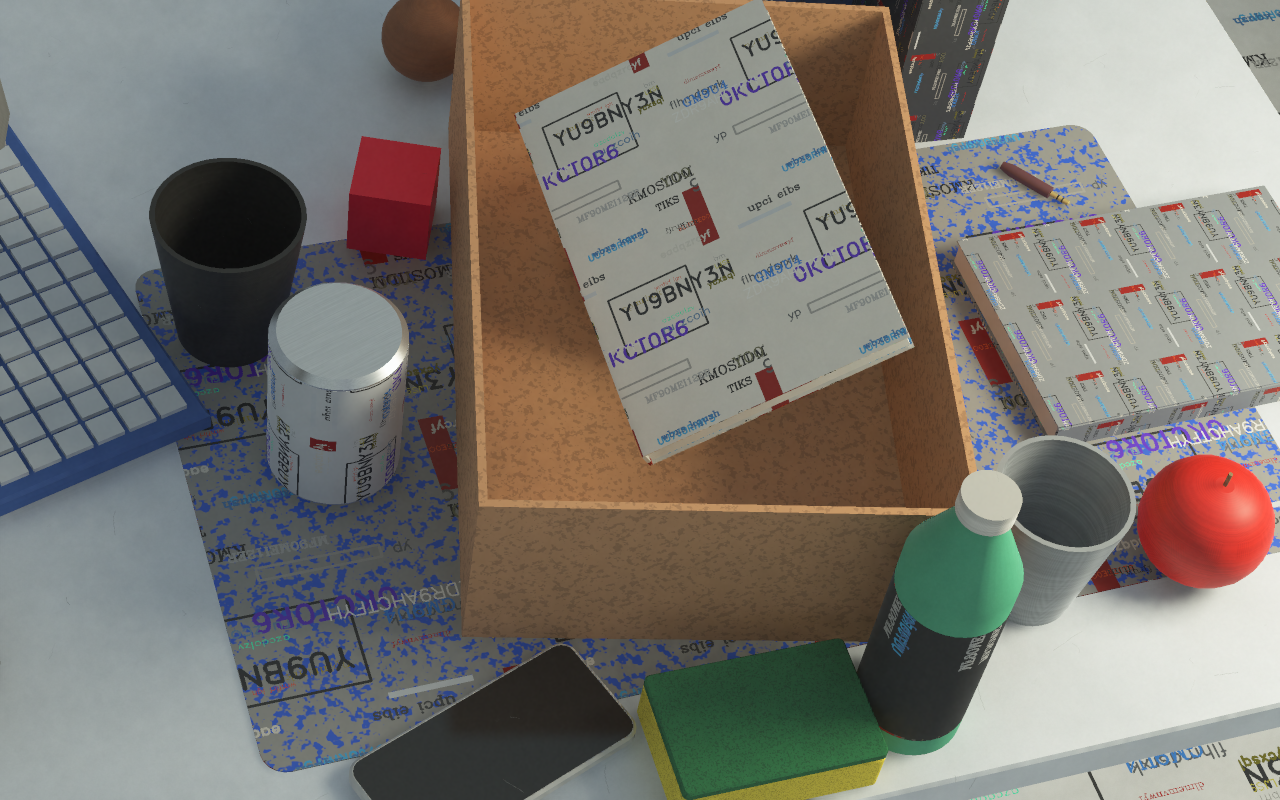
Q: How far away does the book at <710, 233> sit from the point where this was shot (centimeters)? A rough figure will do. Return JSON.
A: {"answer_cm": 131}
Q: How far is the spot at pixel <280, 363> from where the picture was taken (centimeters)? A rough figure will do. Return JSON.
A: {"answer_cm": 126}
Q: what is distance of the can at <335, 392> to the camera
(Unit: centimeters) A rough figure will do. Return JSON.
A: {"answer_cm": 126}
